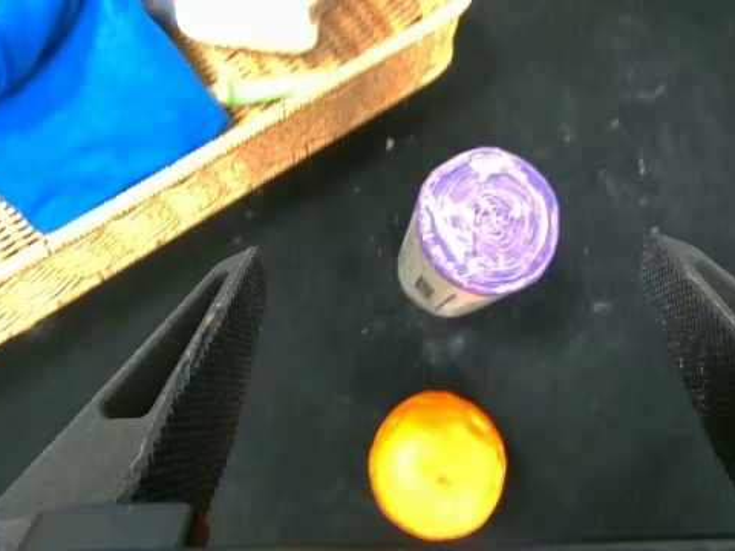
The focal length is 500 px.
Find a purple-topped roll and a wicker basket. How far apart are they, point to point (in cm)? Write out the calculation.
Purple-topped roll: at (481, 236), depth ≈ 20.4 cm
Wicker basket: at (13, 273), depth ≈ 22.8 cm
Gap in the image plane ≈ 21.5 cm
Depth gap = 22.8 − 20.4 = 2.4 cm
Straight-line distance = √(gap in the image plane² + depth gap²) = √(21.5² + 2.4²) = 21.6 cm
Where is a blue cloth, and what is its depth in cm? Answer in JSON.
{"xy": [74, 104], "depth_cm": 24.7}
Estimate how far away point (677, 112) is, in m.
0.36
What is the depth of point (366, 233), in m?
0.31
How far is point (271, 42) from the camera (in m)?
0.30
